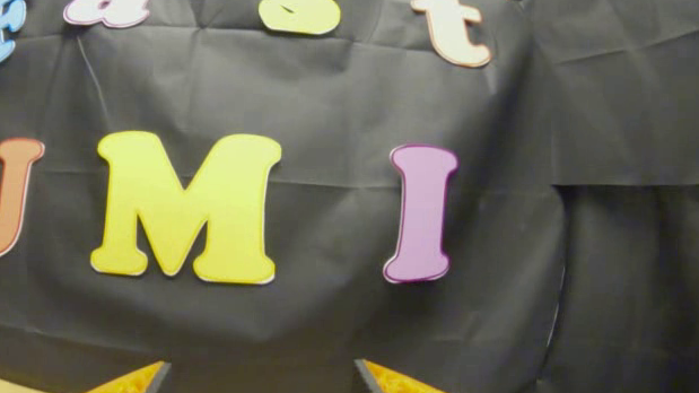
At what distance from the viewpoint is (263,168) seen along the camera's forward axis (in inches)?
27.54

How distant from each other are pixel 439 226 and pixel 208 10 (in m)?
0.782

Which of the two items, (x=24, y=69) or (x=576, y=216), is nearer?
(x=24, y=69)

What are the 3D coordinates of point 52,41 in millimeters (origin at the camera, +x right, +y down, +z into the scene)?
(-639, -433, 546)

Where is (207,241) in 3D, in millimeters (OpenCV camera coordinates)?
(-271, 97, 652)

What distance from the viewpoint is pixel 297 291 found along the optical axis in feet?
2.218

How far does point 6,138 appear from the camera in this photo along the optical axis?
482mm

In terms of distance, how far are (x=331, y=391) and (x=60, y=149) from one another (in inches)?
32.63

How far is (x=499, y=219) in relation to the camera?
86.2cm

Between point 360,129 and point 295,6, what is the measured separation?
1.292 ft

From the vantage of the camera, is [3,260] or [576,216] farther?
[576,216]

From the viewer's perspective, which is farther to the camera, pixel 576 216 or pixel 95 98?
pixel 576 216

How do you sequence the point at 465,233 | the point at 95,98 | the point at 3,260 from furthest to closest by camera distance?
the point at 465,233, the point at 95,98, the point at 3,260

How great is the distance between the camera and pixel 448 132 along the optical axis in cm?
82.9

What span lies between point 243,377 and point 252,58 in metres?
0.779

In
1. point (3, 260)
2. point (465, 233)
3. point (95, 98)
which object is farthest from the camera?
point (465, 233)

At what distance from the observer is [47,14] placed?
53.3 centimetres

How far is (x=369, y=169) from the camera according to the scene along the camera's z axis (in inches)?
30.00

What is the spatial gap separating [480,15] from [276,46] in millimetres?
657

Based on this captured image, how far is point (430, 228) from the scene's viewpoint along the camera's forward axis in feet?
2.567

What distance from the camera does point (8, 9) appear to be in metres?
0.471

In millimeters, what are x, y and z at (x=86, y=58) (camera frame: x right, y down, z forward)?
(-555, -371, 593)

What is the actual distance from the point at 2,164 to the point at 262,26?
682 millimetres
